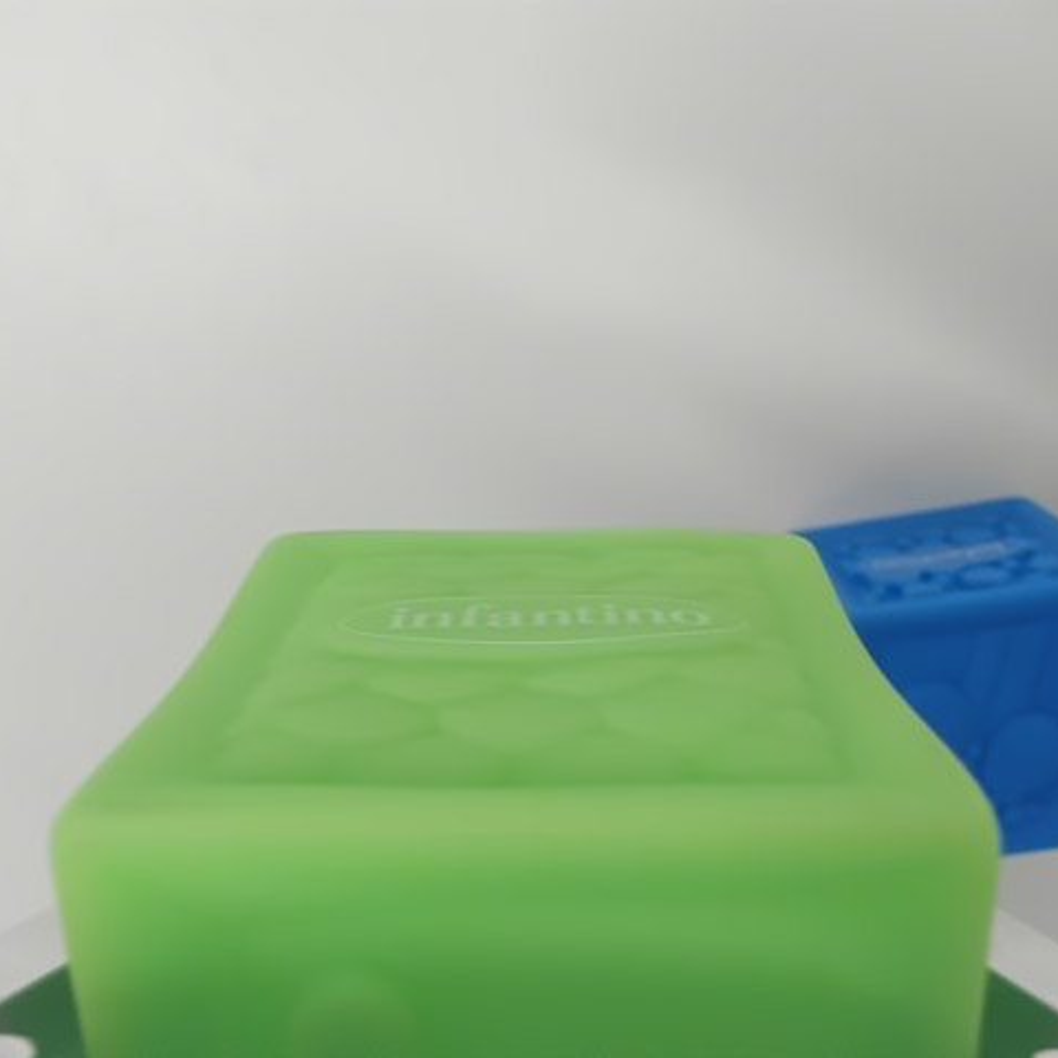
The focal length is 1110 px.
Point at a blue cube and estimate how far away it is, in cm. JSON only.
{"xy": [1003, 618], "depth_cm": 20.2}
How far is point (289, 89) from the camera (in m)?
0.225
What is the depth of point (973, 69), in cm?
22.4
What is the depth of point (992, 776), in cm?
21.4
